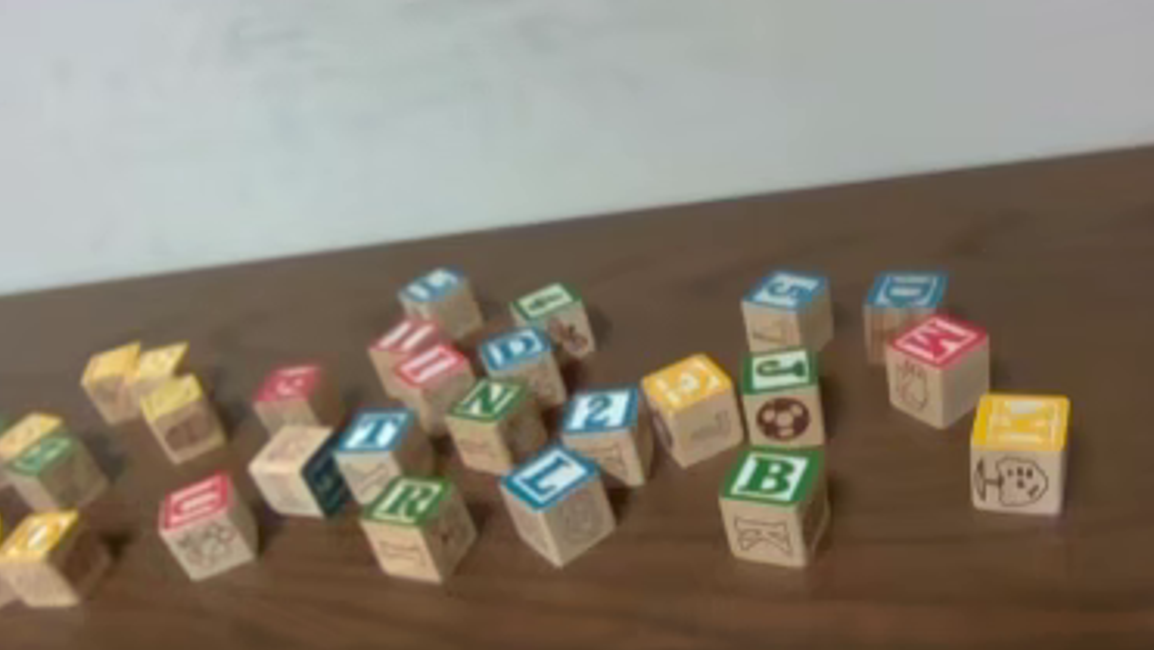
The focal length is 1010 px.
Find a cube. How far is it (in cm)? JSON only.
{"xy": [937, 356], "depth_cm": 39.3}
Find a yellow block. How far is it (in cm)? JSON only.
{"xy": [1021, 418], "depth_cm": 35.3}
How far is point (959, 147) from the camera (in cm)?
57.3
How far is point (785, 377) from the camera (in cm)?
40.5
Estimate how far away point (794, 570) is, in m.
0.363
